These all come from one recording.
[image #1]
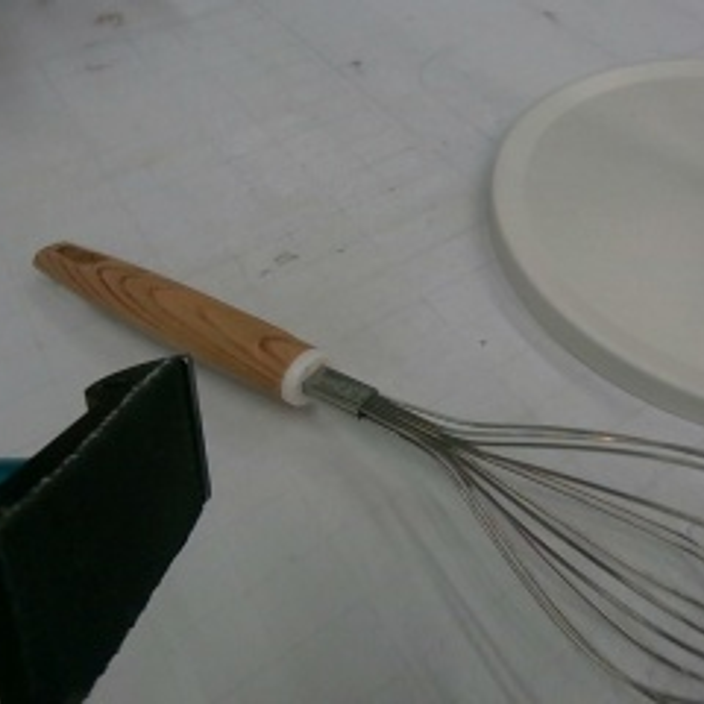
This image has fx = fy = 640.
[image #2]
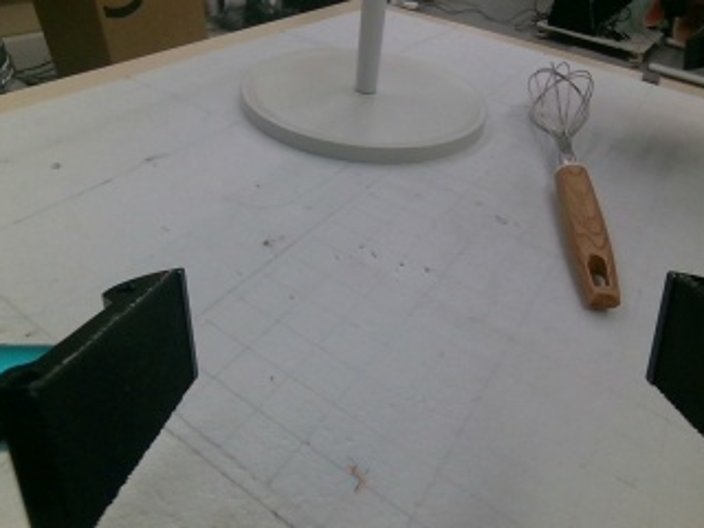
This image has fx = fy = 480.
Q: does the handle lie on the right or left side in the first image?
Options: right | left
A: left
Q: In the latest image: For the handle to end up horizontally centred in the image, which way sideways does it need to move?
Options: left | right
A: left
